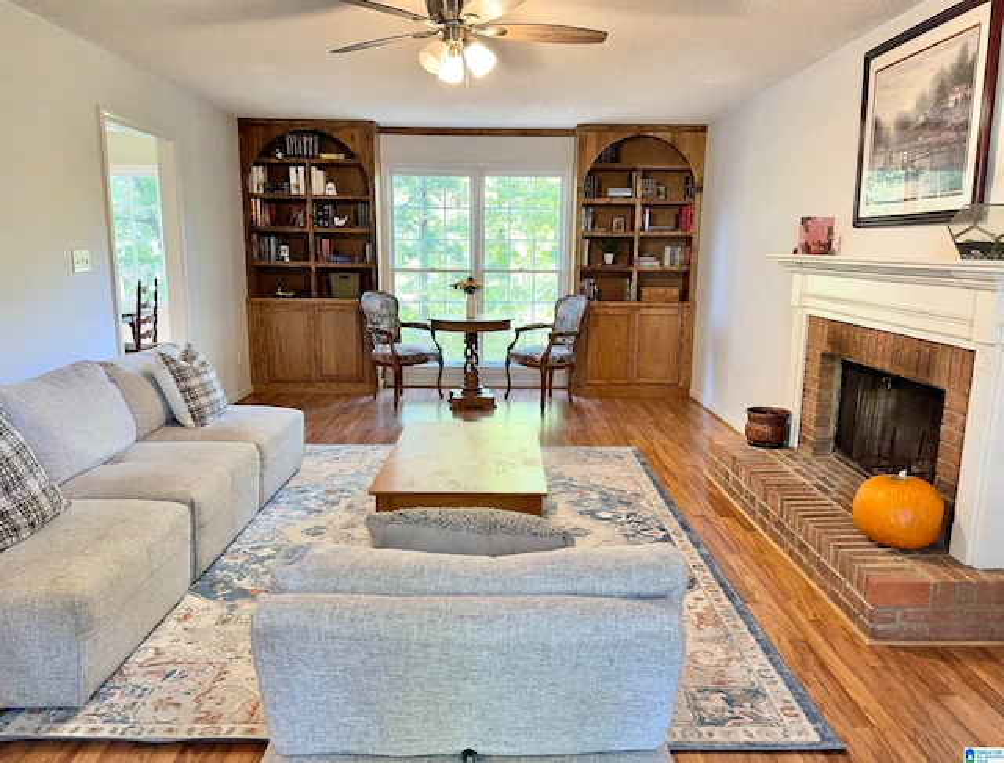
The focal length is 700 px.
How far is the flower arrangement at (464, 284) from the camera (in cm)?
613.5
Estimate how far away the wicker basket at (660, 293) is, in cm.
655.5
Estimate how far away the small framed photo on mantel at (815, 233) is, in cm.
397.7
